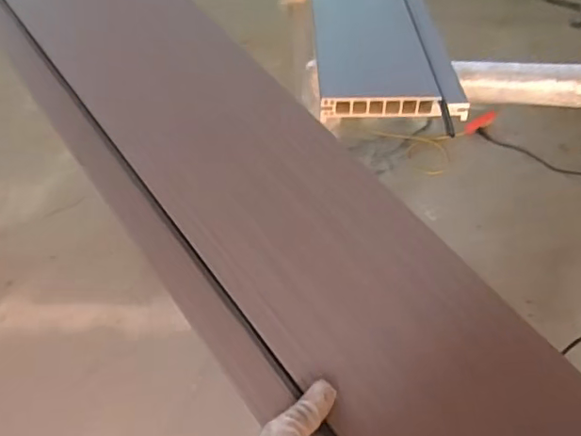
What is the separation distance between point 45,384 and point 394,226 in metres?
1.351

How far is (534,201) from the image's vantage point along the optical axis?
1730 millimetres

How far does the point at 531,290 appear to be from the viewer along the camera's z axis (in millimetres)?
1689

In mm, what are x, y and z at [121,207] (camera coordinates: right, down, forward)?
(-165, -10, 536)

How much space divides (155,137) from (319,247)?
218 mm

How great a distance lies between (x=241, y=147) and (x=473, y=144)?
1.777 m

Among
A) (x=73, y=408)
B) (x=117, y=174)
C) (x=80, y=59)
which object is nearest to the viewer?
(x=117, y=174)

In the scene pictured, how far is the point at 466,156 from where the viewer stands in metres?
2.048

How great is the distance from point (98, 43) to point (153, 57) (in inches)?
2.83

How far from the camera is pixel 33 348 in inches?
62.07

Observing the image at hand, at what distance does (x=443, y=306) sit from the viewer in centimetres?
45.2

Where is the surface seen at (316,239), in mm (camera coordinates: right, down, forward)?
(25, 20, 496)

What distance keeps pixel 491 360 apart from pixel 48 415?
1.365 m

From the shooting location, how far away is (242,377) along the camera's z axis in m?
0.462

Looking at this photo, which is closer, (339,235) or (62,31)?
(339,235)

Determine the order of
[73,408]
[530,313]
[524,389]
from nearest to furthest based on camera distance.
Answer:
[524,389]
[73,408]
[530,313]

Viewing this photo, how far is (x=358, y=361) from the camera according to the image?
1.454 ft

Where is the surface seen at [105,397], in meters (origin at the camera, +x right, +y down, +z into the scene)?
(-0.490, 0.479, 1.465)

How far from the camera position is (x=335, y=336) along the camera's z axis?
456 millimetres

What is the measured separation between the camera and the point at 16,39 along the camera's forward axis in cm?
64.4

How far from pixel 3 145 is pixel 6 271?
719 mm

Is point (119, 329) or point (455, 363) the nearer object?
point (455, 363)

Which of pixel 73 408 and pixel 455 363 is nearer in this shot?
pixel 455 363
